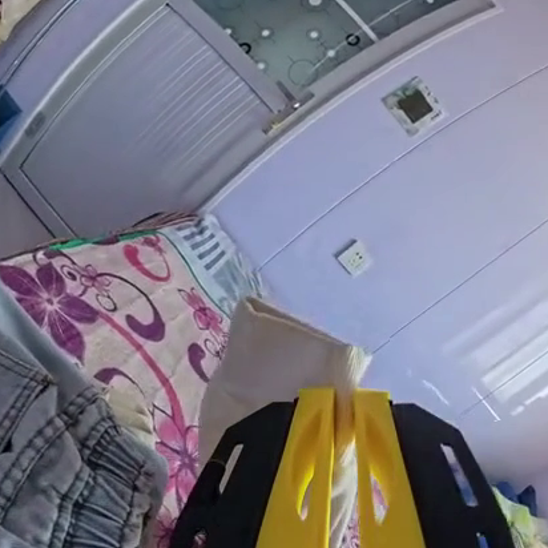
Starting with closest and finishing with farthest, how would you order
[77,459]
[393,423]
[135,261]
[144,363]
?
[393,423] → [77,459] → [144,363] → [135,261]

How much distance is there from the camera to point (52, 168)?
147.9 centimetres

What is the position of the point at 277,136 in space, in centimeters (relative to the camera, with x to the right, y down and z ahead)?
(-0.2, -51.6, 140.1)

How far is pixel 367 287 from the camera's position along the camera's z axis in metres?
1.451

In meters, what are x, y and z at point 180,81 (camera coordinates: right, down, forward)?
(-0.378, -0.754, 1.402)

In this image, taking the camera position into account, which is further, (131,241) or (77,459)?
(131,241)

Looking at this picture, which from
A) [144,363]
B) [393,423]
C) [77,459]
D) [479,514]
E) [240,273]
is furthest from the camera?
[240,273]

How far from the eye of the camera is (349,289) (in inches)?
57.41

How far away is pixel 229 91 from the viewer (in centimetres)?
139.3

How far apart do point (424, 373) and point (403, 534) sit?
1.600 metres

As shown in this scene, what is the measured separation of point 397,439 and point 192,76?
158.3 cm

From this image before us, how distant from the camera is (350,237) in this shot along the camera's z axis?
1428 millimetres

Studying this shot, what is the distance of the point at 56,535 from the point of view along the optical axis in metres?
0.164

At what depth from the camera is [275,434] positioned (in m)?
0.095

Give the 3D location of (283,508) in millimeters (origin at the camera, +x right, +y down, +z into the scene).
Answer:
(1, 50, 71)

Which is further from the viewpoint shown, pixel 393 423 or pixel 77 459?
pixel 77 459

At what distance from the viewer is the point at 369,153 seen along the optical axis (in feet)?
4.510

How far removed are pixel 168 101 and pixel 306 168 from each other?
59.9 centimetres

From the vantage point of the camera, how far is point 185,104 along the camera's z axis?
1413mm

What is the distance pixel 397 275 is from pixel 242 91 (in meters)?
0.925

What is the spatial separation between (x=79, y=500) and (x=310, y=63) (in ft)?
4.935

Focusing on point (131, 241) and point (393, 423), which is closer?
point (393, 423)

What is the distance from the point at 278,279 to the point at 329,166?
46.6cm
